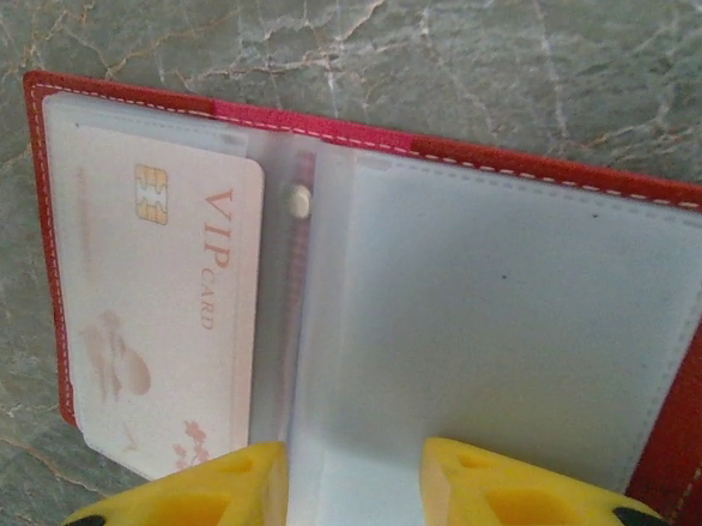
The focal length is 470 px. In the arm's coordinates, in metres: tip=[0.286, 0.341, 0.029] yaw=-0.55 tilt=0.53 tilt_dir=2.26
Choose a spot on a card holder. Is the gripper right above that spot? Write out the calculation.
Card holder: at (671, 443)
Spot straight below the gripper: (365, 446)
Gap right in the picture ≈ 0.052 m
Gap up in the picture ≈ 0.014 m
Picture right, in the arm's axes = (cos(yaw), sin(yaw)) = (cos(-0.55), sin(-0.55)) = (0.853, -0.523)
Picture up, in the arm's axes = (-sin(yaw), cos(yaw)) = (0.523, 0.853)
Move = gap right × picture right + gap up × picture up = 0.052 × (0.853, -0.523) + 0.014 × (0.523, 0.853) = (0.052, -0.015) m
New position = tip + move = (0.286, 0.341) + (0.052, -0.015) = (0.338, 0.326) m
Distance to move = √(0.052² + (-0.015)²) = 0.054 m
Lined up (within 0.02 m)? 0.054 ≥ 0.02, so no
